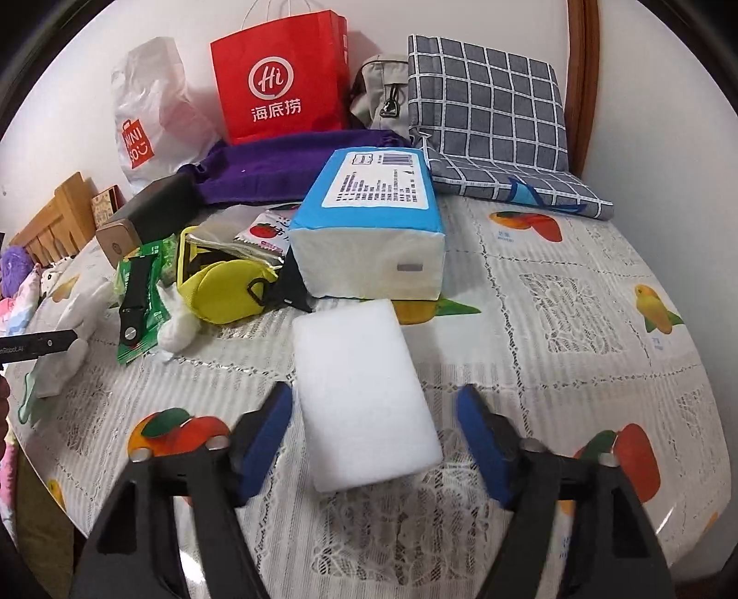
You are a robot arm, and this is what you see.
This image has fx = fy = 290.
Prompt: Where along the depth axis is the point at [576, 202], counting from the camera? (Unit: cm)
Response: 27 cm

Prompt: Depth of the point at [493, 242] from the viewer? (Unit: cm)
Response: 23 cm

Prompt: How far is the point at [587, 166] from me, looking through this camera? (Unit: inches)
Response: 17 in

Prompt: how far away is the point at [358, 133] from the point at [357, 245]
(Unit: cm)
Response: 36 cm

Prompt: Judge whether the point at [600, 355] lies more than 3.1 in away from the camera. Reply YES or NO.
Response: YES

